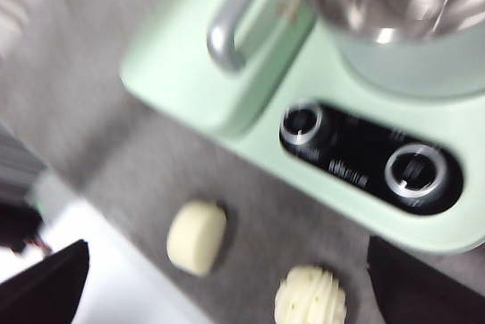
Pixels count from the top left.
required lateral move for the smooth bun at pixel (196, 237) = left
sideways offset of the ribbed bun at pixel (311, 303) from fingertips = 6.0 cm to the right
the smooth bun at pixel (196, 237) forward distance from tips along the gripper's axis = 20.4 cm
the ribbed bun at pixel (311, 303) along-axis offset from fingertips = 13.4 cm
